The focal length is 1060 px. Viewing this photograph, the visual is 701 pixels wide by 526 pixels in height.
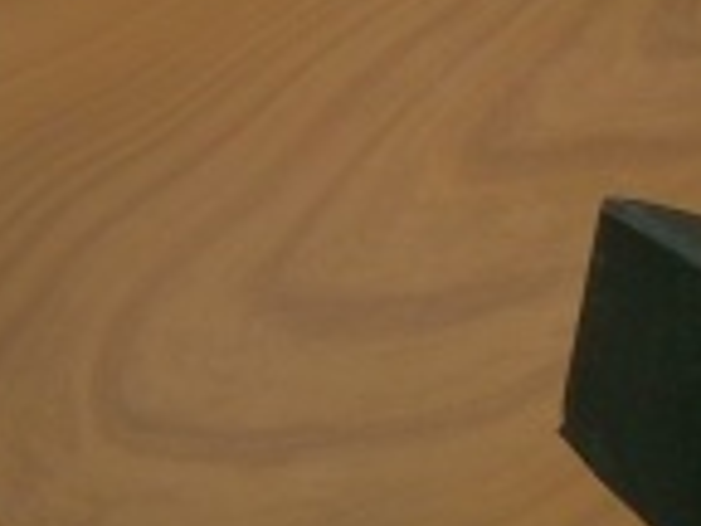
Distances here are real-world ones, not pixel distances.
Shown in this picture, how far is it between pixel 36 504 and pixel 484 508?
0.079 m

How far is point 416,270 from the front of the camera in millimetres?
215

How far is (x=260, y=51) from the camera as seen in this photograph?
0.237 m

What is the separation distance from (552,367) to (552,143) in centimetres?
5.0

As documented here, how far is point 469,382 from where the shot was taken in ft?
0.673

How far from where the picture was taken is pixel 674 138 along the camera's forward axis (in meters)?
0.236

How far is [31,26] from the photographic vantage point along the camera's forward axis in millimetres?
235

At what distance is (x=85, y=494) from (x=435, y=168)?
0.098 meters

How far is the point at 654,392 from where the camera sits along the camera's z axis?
0.103 m

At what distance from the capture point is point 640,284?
0.105 m

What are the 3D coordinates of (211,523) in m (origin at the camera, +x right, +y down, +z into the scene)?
(-0.025, 0.046, 0.187)

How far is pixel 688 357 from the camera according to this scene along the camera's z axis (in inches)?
3.90

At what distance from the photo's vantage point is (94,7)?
23.9cm

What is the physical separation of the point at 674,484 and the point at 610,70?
156mm

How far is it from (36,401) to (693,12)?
0.542 feet

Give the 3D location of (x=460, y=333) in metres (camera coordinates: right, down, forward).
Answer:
(0.019, 0.013, 0.209)

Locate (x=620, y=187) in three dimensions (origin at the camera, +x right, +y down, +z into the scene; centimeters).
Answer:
(5.2, -1.5, 22.8)
